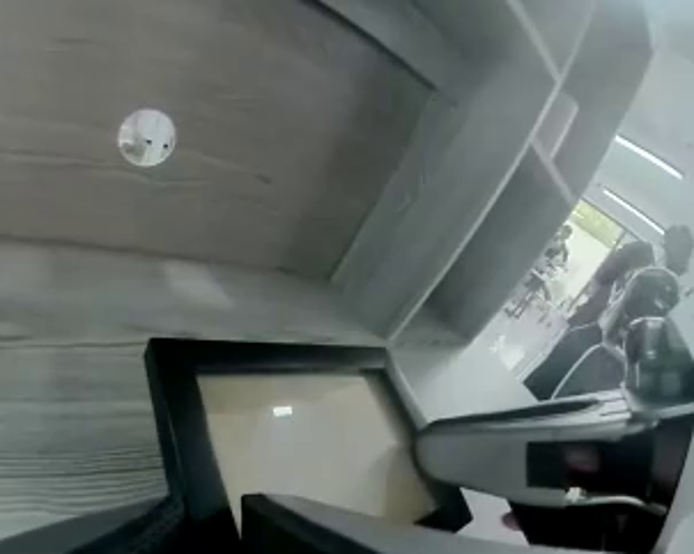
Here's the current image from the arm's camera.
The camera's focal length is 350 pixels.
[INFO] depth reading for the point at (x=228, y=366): 5 inches
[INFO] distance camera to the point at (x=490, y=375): 22 inches
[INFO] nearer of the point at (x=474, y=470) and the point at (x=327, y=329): the point at (x=474, y=470)
